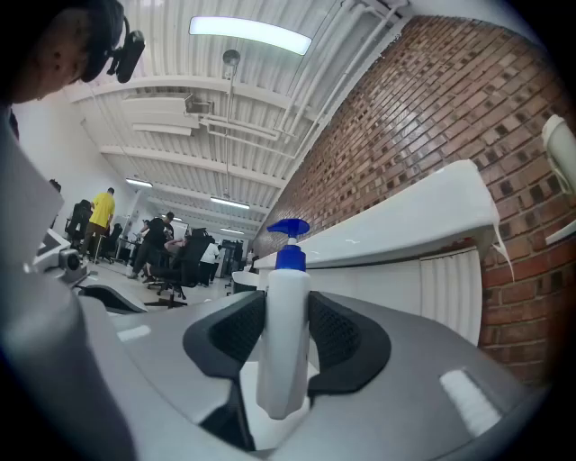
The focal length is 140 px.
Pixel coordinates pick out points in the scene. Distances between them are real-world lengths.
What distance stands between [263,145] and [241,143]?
0.40m

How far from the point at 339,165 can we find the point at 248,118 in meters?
1.63

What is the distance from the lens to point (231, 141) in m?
2.05

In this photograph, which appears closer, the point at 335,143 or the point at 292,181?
the point at 335,143

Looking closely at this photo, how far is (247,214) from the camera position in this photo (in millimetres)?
3891

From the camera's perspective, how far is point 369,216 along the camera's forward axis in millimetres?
130

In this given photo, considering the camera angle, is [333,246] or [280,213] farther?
[280,213]

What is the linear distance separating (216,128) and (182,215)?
3.50 m

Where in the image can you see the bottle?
(283,343)

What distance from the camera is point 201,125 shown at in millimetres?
1694

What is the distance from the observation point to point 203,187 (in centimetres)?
332.3

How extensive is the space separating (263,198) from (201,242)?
225.2cm

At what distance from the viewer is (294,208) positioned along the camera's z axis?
72.92 inches

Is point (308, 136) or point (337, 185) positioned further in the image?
point (308, 136)

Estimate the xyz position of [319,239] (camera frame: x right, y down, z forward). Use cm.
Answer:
(5.0, 1.9, 21.3)

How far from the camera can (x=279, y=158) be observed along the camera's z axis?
2.34m

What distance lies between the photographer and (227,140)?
2.01 metres

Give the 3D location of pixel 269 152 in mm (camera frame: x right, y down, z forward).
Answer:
(-344, -1354, 2246)
